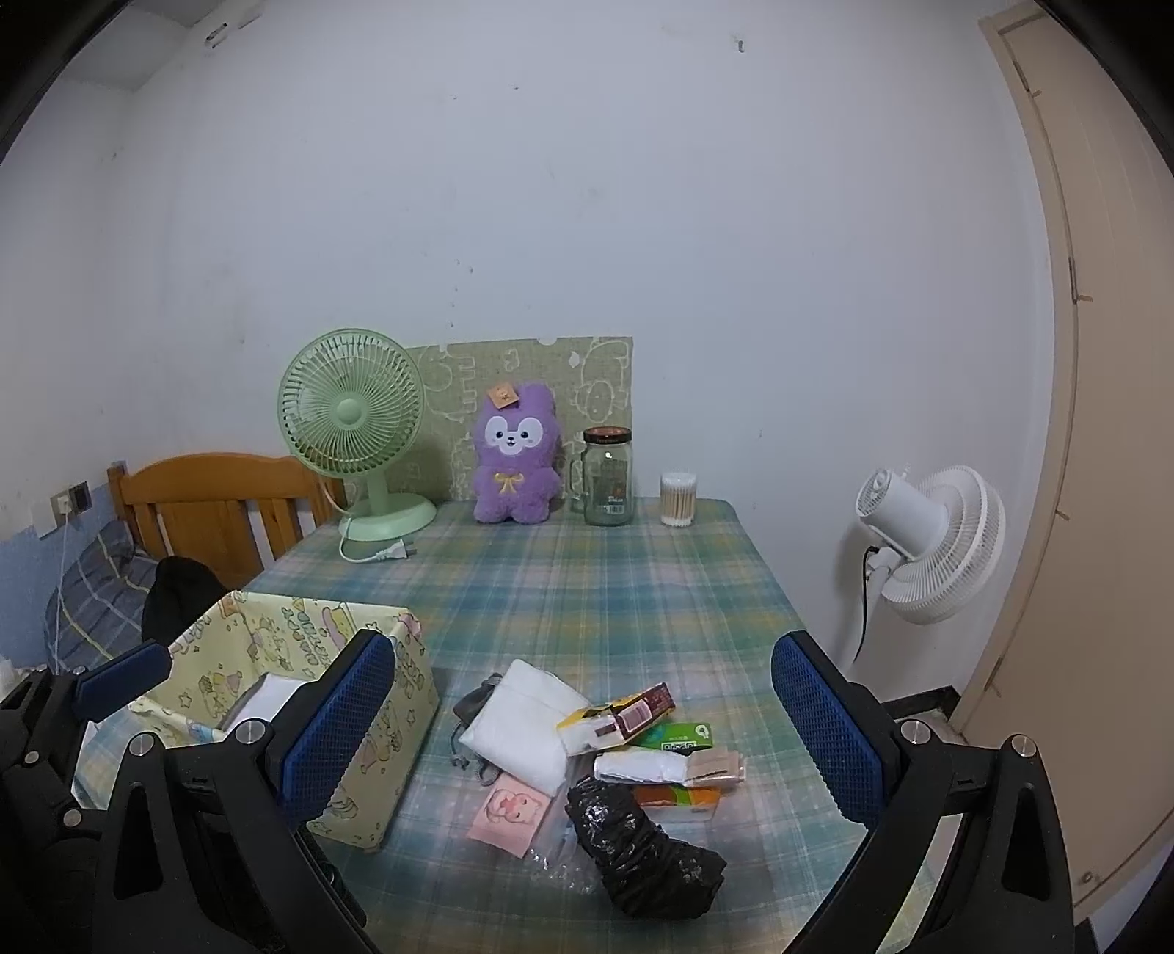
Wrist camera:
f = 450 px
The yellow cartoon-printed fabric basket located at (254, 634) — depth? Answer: 318mm
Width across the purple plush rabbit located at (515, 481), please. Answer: 121mm
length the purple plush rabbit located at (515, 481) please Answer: 185mm
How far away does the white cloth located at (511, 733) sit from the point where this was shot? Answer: 254mm
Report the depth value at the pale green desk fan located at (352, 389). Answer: 543mm
